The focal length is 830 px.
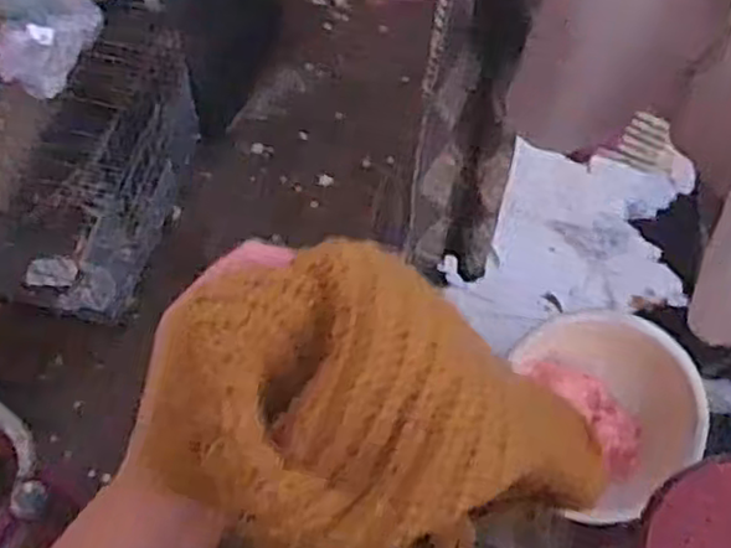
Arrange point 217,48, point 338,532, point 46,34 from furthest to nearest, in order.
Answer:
point 217,48 > point 46,34 > point 338,532

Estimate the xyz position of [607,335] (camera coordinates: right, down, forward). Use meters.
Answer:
(0.401, 0.103, 1.450)

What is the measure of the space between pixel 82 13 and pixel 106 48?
12.7 cm

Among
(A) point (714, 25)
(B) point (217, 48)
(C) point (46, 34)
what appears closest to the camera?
(A) point (714, 25)

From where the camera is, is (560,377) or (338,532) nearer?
(338,532)

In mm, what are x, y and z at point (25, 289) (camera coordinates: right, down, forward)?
(-669, 31, 1572)

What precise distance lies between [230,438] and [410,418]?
0.068 metres

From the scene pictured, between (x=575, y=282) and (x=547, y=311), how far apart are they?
106 mm

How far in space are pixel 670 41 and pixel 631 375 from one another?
2.609 ft

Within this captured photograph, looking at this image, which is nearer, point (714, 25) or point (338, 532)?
point (338, 532)

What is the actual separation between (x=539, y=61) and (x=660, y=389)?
756 mm

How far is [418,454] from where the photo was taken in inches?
11.92

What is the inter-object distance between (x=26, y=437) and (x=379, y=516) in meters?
0.661

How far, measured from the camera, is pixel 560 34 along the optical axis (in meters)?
0.796

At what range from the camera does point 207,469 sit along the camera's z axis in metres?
0.281

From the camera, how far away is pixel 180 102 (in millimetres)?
1606

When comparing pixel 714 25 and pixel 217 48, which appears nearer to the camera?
pixel 714 25

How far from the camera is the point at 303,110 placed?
6.370ft

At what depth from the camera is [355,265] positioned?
1.084 feet

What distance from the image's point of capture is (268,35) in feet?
6.772

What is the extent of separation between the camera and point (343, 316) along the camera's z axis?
1.035ft

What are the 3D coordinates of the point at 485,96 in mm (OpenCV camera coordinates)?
(153, -233, 1110)

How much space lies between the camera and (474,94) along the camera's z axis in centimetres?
110.7
